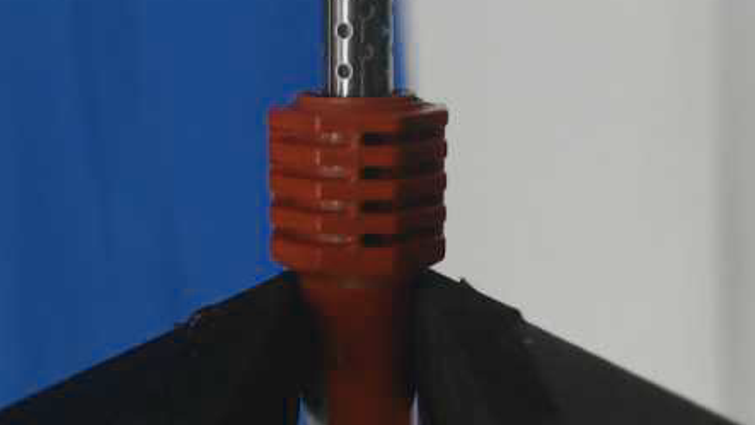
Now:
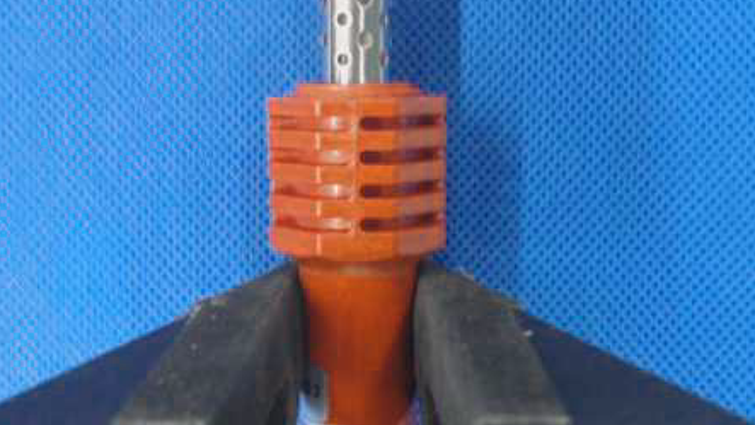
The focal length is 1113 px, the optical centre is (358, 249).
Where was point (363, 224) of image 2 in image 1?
moved
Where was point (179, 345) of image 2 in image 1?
on the gripper
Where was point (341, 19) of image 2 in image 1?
moved
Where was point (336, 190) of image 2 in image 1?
moved
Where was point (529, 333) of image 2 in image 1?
on the gripper
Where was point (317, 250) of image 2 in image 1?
moved
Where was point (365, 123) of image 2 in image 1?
moved
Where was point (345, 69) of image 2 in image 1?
moved
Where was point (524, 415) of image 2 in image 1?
on the gripper
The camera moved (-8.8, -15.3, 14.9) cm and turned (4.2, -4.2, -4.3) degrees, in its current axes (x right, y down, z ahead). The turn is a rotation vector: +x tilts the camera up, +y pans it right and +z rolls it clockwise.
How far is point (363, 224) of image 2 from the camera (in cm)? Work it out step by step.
Same point in image 1: it moved, so can't triangulate
Depth ≈ 14.3 cm
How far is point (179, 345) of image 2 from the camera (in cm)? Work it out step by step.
Same point in image 1: it moves with the camera, so can't triangulate
Depth ≈ 10.9 cm
